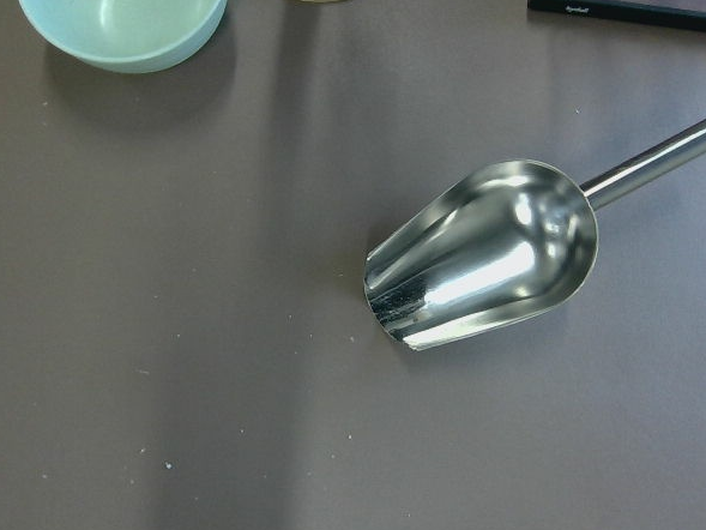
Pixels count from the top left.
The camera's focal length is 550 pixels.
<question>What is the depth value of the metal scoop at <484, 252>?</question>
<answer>about 34.9 cm</answer>
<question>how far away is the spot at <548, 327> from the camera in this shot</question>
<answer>about 37.0 cm</answer>
